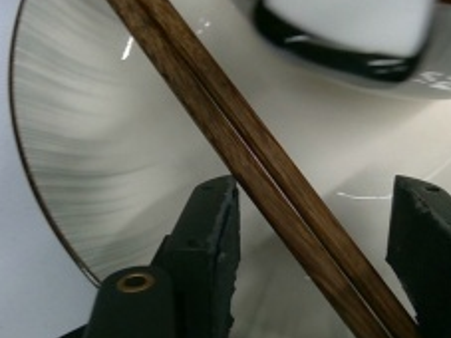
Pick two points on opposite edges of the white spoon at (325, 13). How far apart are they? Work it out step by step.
Real size ≈ 1.8 cm
Endpoints: (255, 13), (432, 13)
Apparent size = 432 - 255 = 177 px
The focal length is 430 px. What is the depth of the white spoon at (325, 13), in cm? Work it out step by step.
Distance = focal length · real size / apparent size = 430 · 1.8 / 177 = 4.4 cm
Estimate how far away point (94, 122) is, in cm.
12.1
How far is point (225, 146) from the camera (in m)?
0.084
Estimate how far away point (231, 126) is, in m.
0.084
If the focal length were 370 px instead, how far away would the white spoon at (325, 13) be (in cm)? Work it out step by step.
Distance = focal length · real size / apparent size = 370 · 1.8 / 177 = 3.8 cm
